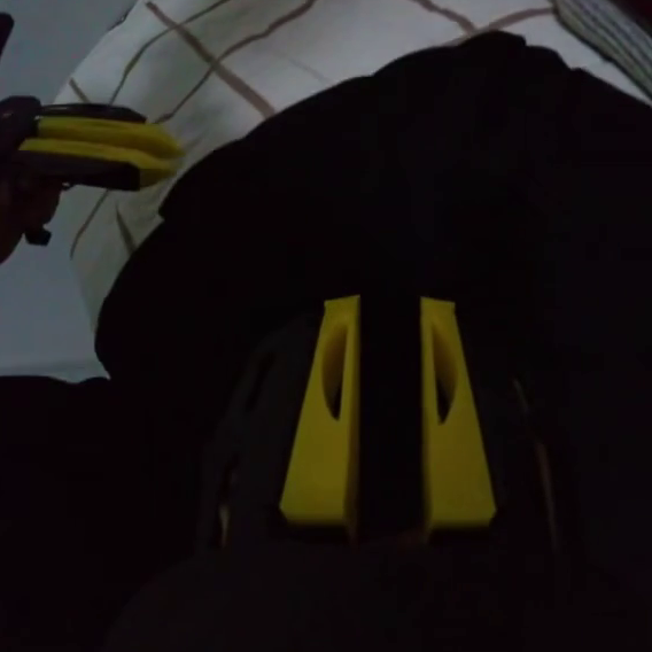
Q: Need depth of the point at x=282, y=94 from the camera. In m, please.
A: 0.268 metres
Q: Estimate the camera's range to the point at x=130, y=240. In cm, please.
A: 37.7 centimetres
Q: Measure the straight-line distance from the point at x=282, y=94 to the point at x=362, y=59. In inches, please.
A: 3.2 inches
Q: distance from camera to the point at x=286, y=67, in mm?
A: 272 millimetres
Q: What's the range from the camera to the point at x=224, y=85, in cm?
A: 30.5 centimetres
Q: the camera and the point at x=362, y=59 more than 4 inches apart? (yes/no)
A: yes
